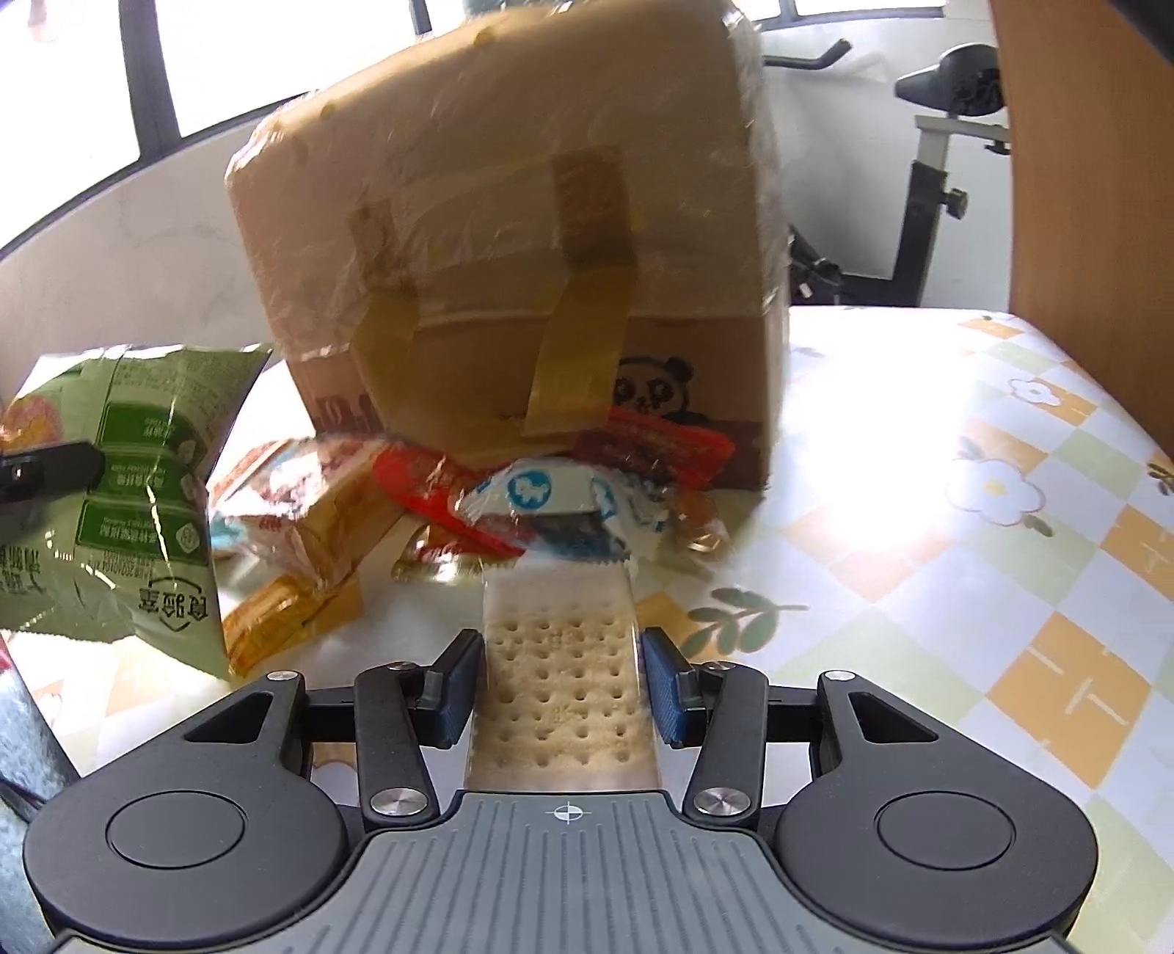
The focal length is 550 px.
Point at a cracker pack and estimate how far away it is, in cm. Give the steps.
Position in the image: (563, 698)
Endpoints: (485, 676), (640, 675)
Apparent size = √((640 − 485)² + (676 − 675)²) = 155 px
True size ≈ 3.5 cm
Depth = focal length × true size ÷ apparent size = 550 × 3.5 ÷ 155 = 12.4 cm
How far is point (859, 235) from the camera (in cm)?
106.2
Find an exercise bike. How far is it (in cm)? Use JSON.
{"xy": [938, 147], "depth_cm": 60.0}
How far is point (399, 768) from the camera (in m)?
0.065
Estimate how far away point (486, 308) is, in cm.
23.2
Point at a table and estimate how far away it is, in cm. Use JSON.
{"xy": [954, 588], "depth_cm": 17.3}
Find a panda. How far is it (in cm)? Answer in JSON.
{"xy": [653, 382], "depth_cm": 22.9}
